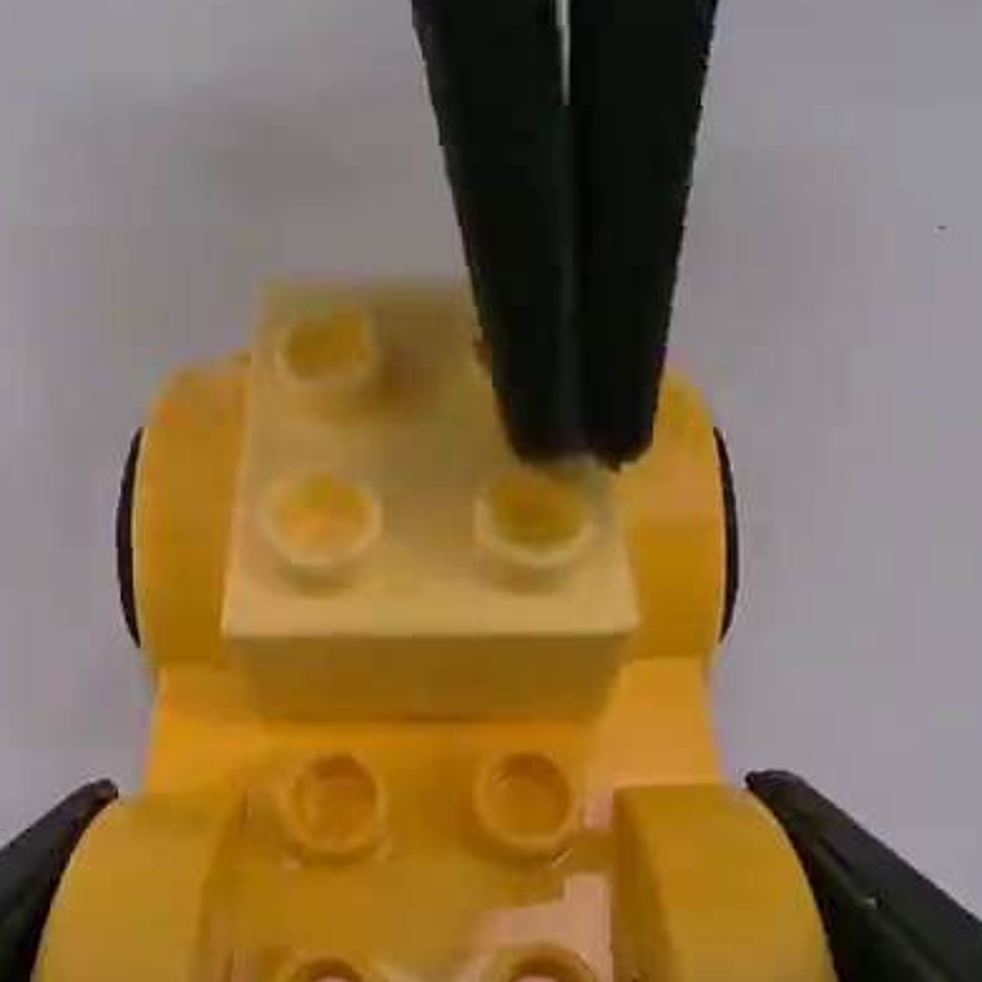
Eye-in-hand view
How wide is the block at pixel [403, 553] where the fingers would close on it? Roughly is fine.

Edge to edge, the block at pixel [403, 553] spans 3 cm.

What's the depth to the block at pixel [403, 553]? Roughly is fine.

From the viewpoint of this photo, the block at pixel [403, 553] is 8 cm away.

